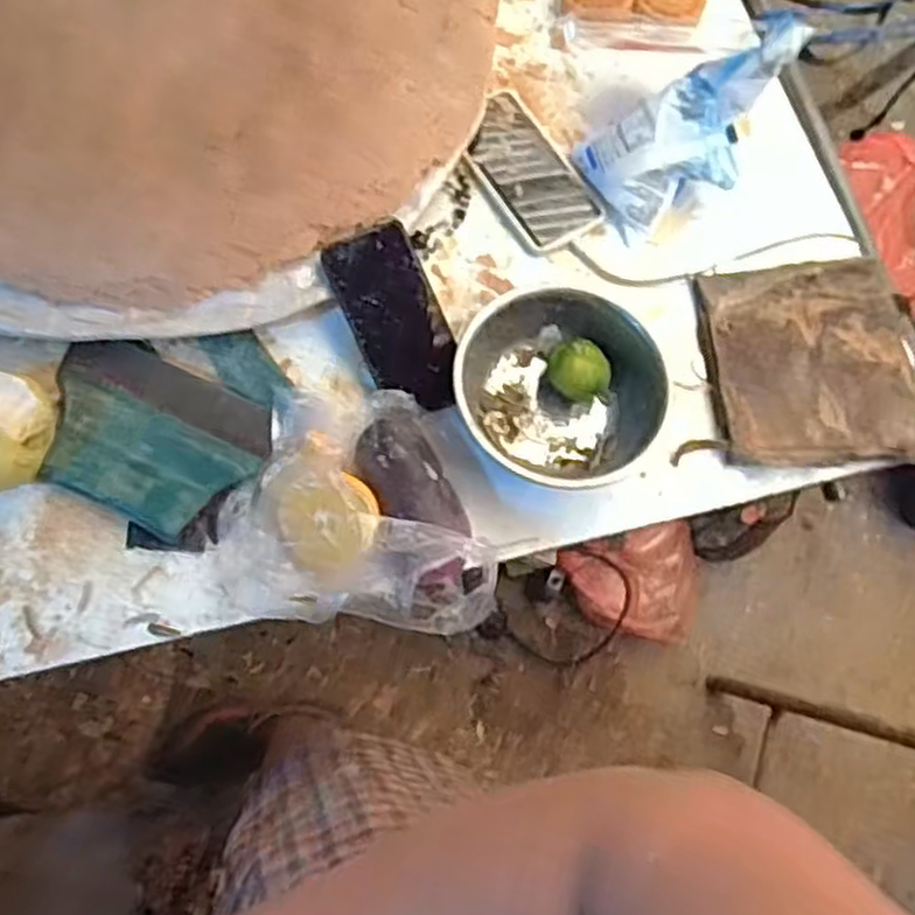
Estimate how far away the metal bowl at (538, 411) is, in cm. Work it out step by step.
Endpoints: (453, 388), (668, 388)
Real size ~ 17.3 cm
Size in the image = 668 - 453 = 215 px
Focal length ~ 860 px
Depth = focal length * real size / size in the image = 860 * 17.3 / 215 = 69.2 cm
